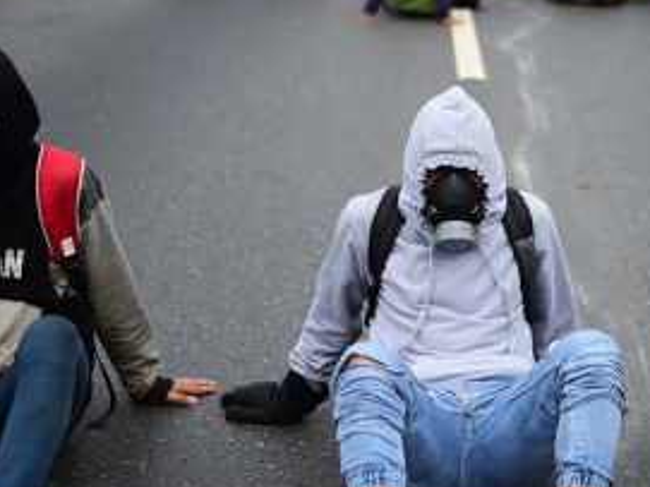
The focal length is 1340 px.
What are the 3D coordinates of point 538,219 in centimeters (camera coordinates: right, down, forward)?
(62, -7, 389)

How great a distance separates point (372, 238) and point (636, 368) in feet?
4.58

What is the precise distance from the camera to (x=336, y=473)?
13.3 feet

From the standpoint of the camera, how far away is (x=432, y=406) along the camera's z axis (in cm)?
362

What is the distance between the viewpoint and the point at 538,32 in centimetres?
1209

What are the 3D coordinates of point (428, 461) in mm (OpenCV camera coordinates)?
(280, 590, 3626)

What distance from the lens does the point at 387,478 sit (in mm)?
3337

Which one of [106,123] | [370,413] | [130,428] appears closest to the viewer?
[370,413]

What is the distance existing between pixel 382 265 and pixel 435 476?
63 cm

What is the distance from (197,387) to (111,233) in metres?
0.75

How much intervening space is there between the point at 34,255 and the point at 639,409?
204cm

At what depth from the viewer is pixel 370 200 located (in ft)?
13.0

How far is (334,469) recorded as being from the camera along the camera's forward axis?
13.4ft

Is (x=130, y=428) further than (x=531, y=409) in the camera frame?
Yes

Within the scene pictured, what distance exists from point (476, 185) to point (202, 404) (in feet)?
4.32

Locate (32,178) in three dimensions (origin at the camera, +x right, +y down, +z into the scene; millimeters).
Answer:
(-813, -182, 3845)

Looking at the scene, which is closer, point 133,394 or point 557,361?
point 557,361

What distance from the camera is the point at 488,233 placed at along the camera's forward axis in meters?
3.84

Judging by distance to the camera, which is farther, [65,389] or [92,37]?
[92,37]

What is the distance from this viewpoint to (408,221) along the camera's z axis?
386 centimetres

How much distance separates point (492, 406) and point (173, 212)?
319 cm

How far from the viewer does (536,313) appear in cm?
391

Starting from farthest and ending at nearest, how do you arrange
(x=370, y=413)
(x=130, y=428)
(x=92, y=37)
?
(x=92, y=37) > (x=130, y=428) > (x=370, y=413)
